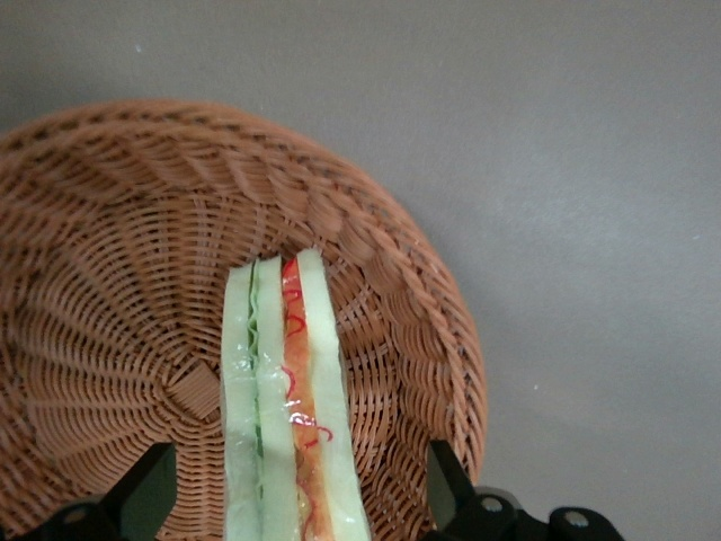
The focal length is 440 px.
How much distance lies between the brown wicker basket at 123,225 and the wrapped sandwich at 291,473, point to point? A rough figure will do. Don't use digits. Fifteen centimetres
